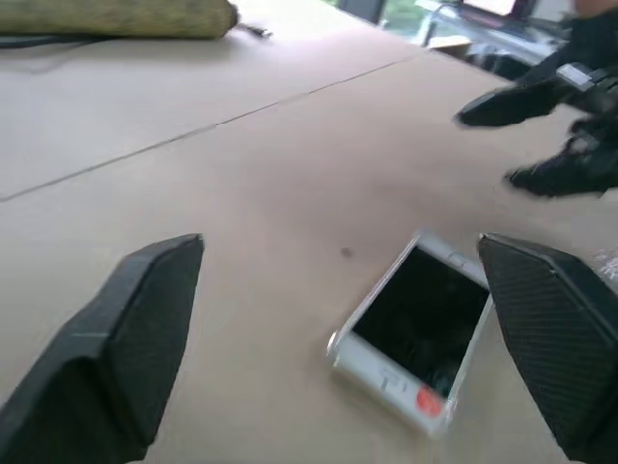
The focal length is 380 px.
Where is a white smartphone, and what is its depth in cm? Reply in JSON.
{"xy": [407, 343], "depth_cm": 18.1}
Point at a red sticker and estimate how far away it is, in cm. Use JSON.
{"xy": [430, 405], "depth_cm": 16.1}
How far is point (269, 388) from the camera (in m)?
0.152
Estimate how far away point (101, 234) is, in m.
0.196
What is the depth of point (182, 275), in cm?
8.5
